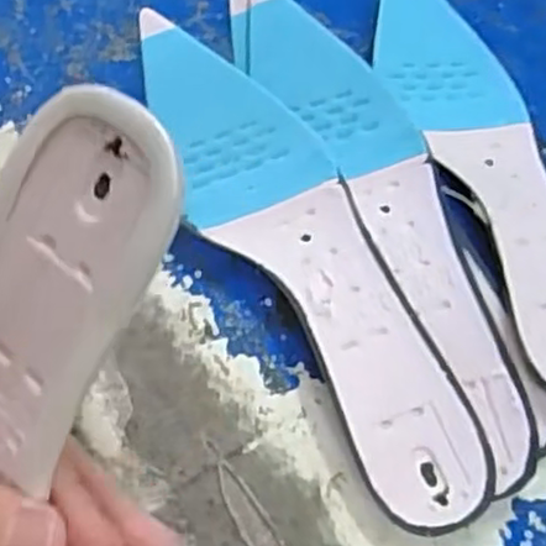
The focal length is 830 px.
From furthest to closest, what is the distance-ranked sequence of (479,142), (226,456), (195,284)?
(479,142)
(195,284)
(226,456)

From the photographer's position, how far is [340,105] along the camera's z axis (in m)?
0.403

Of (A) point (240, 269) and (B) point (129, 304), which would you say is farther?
(A) point (240, 269)

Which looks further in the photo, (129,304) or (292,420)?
(292,420)

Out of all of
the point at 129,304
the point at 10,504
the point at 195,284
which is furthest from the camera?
the point at 195,284

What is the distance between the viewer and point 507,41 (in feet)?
1.562

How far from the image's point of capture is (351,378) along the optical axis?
1.129ft

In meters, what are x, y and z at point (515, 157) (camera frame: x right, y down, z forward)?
(0.121, -0.058, 0.422)

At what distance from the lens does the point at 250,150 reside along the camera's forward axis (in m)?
0.389

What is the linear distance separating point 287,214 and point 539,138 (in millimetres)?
151

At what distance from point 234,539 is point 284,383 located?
0.068 m

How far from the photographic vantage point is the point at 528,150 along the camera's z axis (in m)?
0.425

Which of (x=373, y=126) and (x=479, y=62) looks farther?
(x=479, y=62)

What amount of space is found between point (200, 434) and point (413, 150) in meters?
0.164

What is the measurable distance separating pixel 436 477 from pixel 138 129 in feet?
0.661

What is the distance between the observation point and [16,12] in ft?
1.543

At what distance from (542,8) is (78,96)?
37.8 centimetres

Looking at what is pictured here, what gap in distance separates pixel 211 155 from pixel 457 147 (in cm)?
13.0

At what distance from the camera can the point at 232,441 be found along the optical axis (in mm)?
351

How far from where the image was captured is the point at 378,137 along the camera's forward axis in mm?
400

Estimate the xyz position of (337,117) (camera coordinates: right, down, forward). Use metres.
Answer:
(0.032, -0.076, 0.404)

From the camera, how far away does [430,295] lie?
36.3 cm

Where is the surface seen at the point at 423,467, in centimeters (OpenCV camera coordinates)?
(5.7, 7.4, 33.3)
